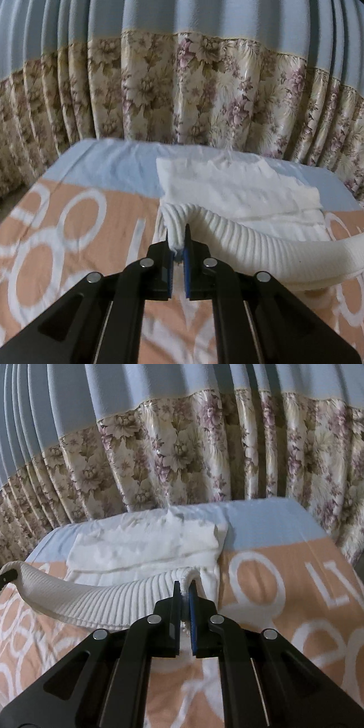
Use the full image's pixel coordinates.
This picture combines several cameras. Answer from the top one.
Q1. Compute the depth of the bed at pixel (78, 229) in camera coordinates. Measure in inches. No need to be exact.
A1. 11 in

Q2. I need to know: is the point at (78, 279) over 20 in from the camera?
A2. no

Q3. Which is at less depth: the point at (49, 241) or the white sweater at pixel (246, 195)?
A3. the point at (49, 241)

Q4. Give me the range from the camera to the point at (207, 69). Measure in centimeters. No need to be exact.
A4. 58 cm

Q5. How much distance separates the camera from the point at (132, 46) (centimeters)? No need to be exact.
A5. 45 cm

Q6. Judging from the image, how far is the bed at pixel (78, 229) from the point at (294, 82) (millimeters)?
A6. 809 mm

